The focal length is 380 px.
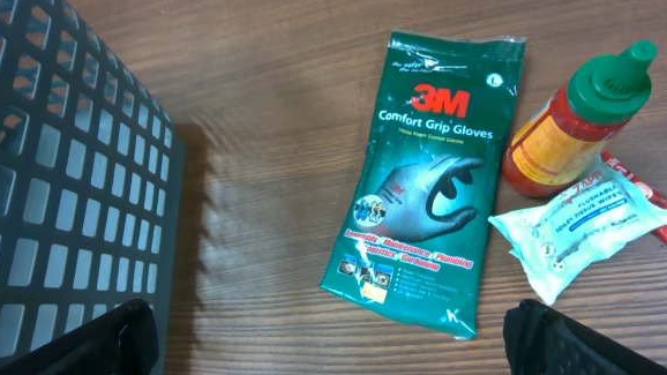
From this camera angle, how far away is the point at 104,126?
0.957ft

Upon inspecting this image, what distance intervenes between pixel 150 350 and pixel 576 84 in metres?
0.254

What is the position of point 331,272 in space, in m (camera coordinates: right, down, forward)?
(-0.002, 0.079, 0.348)

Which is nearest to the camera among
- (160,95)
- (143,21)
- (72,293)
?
(72,293)

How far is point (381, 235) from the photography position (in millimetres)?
346

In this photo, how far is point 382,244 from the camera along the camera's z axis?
34.3 centimetres

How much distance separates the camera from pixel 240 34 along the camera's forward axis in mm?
478

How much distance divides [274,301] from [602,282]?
0.971 feet

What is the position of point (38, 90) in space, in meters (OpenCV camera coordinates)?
(-0.184, -0.061, 0.233)

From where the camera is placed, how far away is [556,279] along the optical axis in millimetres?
302

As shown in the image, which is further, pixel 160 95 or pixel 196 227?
pixel 160 95

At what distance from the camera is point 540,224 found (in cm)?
30.9

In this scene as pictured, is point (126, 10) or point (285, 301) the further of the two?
point (126, 10)

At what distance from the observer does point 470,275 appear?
12.75 inches

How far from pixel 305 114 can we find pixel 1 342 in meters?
0.313

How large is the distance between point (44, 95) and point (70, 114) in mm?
22

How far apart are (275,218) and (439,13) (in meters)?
0.300

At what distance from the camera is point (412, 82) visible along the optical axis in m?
0.391

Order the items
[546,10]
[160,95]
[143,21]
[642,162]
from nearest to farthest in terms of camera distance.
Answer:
[642,162], [546,10], [160,95], [143,21]

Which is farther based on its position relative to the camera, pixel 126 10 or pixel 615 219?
pixel 126 10

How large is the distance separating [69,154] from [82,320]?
11.5 centimetres

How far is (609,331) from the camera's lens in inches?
12.03

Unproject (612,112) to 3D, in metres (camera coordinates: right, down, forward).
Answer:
(0.160, -0.043, 0.211)
